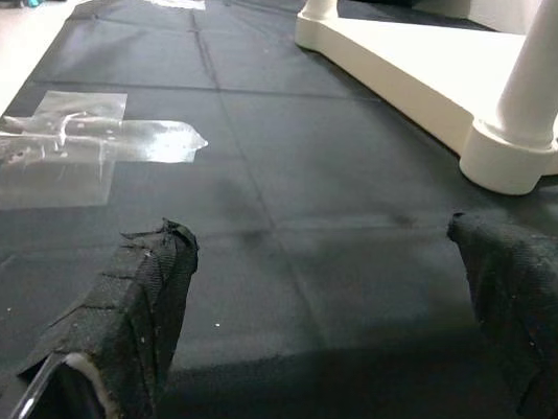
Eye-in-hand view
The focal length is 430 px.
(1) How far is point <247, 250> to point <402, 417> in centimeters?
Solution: 10.3
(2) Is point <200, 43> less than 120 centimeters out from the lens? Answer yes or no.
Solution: yes
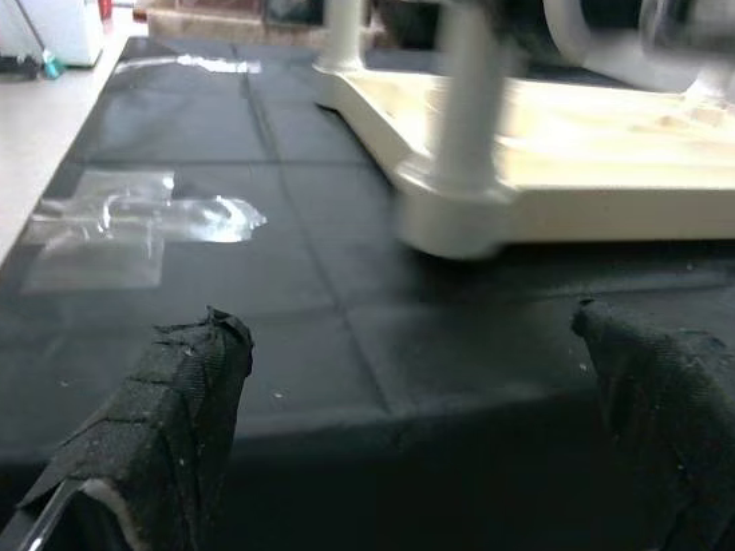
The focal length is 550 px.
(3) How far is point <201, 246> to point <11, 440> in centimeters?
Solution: 14.0
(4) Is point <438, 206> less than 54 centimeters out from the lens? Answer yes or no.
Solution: yes
